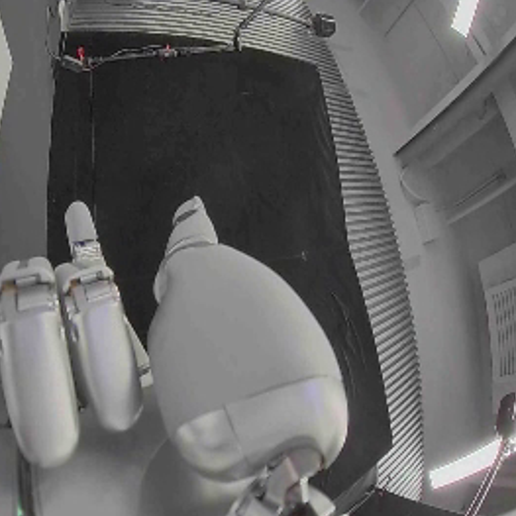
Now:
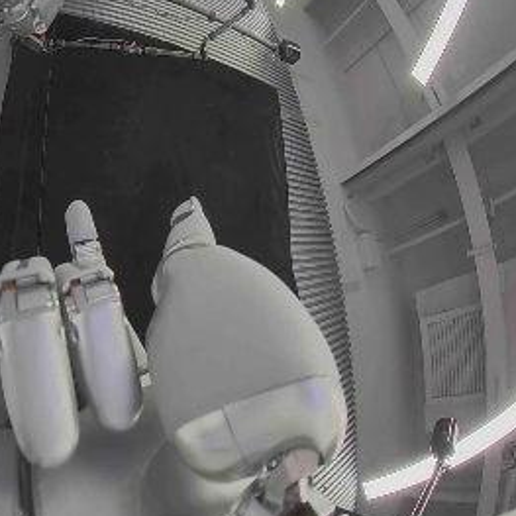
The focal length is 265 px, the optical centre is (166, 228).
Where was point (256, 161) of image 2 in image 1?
[303, 143]
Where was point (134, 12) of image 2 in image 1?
[164, 16]
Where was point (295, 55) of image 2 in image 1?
[330, 28]
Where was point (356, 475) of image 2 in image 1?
[422, 463]
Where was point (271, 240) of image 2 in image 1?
[325, 222]
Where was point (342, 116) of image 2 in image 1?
[387, 83]
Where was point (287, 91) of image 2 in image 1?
[327, 65]
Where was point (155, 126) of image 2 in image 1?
[199, 123]
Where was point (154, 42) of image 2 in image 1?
[187, 41]
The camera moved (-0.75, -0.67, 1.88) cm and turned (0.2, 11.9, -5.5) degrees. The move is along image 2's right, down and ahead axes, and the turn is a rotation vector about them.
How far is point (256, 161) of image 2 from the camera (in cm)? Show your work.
Match in image 1: (303, 143)
Lens distortion: too large to triangulate
Depth ~ 126.1 cm
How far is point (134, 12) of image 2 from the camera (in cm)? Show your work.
Match in image 1: (164, 16)
Lens distortion: too large to triangulate
Depth ~ 105.5 cm
